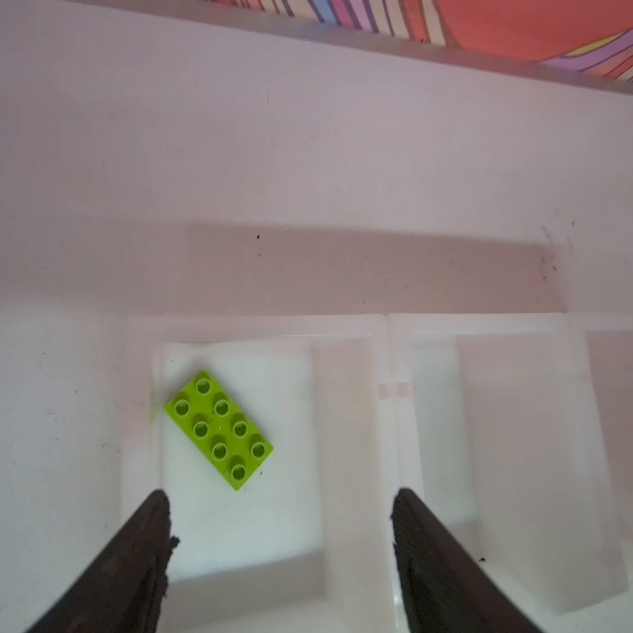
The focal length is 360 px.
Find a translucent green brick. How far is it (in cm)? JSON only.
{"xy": [203, 410], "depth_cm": 20.7}
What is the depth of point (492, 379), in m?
0.246
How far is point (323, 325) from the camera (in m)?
0.168
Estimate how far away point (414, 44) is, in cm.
34.1
